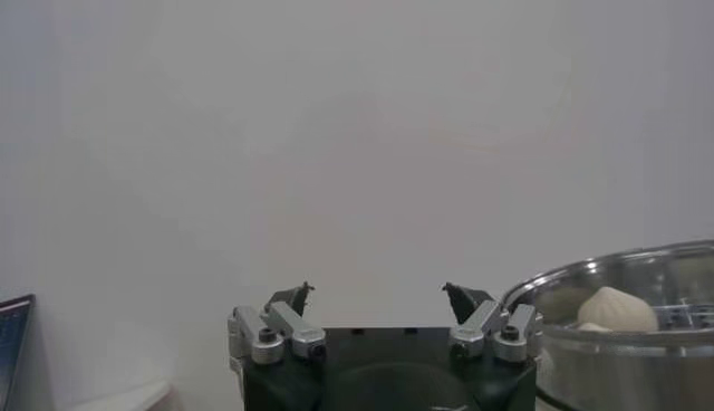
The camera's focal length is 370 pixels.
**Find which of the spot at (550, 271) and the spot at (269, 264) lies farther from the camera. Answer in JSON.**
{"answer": "spot at (269, 264)"}

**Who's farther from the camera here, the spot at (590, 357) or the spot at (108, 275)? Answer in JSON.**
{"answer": "spot at (108, 275)"}

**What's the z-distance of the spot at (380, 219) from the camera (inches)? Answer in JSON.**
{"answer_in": 27.3}

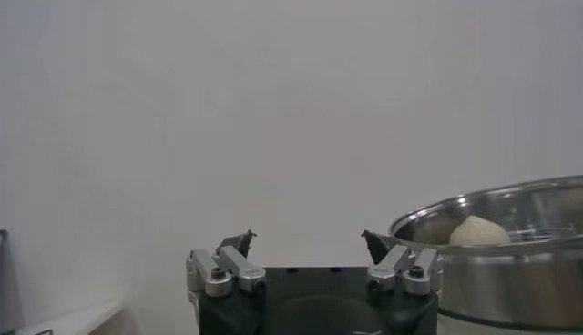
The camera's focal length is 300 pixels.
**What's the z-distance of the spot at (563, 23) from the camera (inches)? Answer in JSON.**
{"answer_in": 27.9}

